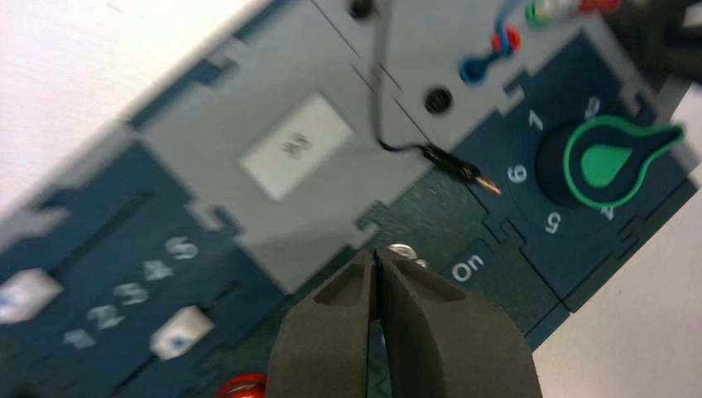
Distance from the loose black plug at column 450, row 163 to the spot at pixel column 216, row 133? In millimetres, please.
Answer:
Best guess: 108 mm.
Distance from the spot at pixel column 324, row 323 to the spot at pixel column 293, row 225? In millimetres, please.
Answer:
Best guess: 93 mm.
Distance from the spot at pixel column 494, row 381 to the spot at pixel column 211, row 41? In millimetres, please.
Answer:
Best guess: 166 mm.
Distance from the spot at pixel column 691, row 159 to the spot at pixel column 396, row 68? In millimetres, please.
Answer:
Best guess: 169 mm.
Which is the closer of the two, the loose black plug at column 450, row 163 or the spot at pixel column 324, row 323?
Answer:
Pretty sure it's the spot at pixel column 324, row 323.
